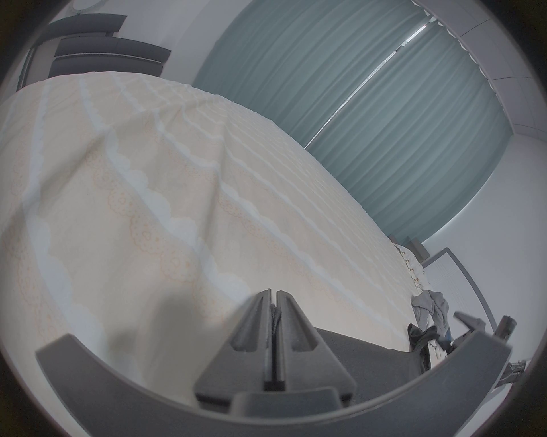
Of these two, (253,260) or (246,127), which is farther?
(246,127)

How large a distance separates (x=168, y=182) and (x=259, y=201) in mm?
98

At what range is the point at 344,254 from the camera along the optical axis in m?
0.233

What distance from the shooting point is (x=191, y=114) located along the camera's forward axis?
0.216m

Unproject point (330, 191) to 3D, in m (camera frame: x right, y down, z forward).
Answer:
(0.210, -0.100, 0.513)

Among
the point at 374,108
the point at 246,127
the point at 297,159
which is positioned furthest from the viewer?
the point at 374,108

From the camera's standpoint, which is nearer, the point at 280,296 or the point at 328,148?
the point at 280,296

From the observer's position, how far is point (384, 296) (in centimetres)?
24.0

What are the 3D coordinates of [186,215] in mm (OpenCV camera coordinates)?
(-61, -2, 95)

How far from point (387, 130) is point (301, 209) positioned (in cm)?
148.3

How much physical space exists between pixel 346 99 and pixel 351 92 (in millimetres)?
82

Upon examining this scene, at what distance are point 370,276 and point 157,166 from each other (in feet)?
1.210

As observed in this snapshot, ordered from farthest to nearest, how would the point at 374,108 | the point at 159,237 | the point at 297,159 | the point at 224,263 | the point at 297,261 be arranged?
the point at 374,108, the point at 297,159, the point at 297,261, the point at 224,263, the point at 159,237

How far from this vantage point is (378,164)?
1.165 meters

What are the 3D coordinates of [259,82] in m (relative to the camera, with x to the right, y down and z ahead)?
(-0.131, -1.378, 1.159)

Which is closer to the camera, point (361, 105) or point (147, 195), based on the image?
point (147, 195)

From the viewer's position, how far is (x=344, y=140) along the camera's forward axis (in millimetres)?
1187

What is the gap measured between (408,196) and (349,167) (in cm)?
71.0

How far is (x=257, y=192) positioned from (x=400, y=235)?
6.377ft

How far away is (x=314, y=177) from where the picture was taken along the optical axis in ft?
1.580

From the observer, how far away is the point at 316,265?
0.532 ft

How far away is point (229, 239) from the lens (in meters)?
0.111

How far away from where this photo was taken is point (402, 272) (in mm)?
577
